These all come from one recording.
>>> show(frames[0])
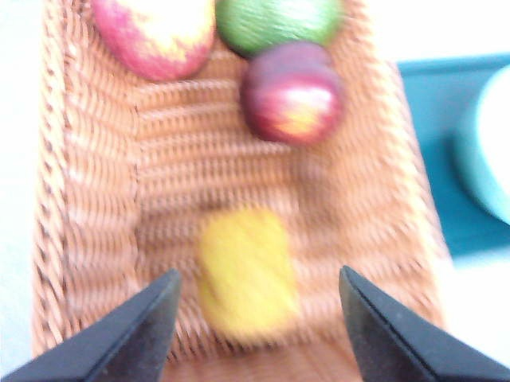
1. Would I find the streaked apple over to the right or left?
left
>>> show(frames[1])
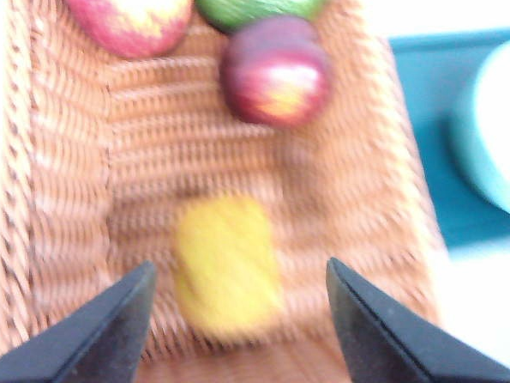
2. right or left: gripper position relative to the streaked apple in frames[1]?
right
